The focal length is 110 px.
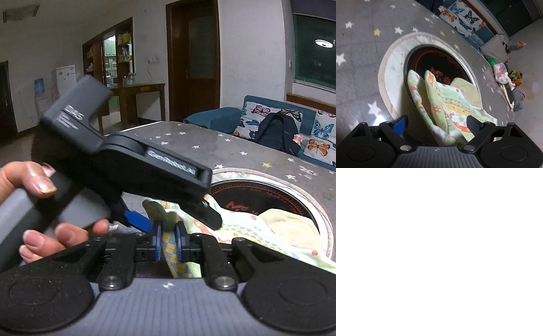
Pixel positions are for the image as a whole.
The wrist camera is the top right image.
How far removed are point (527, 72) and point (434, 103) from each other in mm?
2263

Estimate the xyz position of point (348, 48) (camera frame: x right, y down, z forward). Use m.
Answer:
(-0.164, -0.068, 0.140)

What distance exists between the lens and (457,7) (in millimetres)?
1367

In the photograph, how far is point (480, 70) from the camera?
0.460 metres

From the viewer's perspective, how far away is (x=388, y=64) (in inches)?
7.45

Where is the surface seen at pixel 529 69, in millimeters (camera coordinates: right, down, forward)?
(1756, -315, 1566)

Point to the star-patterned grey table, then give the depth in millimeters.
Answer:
(353,49), 147 millimeters

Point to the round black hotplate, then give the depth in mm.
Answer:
(431, 63), 272 mm

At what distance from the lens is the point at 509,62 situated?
2.071 m

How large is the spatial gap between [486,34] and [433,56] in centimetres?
183.8

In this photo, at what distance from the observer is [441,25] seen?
0.420 metres

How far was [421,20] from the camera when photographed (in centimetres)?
33.7

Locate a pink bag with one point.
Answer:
(501, 72)

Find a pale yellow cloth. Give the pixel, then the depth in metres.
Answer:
(468, 93), 0.294 metres

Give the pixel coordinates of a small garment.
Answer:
[445,103]

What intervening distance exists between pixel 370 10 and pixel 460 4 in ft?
5.272

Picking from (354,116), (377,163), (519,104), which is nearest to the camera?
(377,163)

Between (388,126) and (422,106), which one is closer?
(388,126)

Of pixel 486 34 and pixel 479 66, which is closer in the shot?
pixel 479 66

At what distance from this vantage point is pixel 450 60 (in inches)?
13.31

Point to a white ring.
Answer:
[390,69]

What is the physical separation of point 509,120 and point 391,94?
1.949 ft

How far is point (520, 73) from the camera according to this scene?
167.7 cm
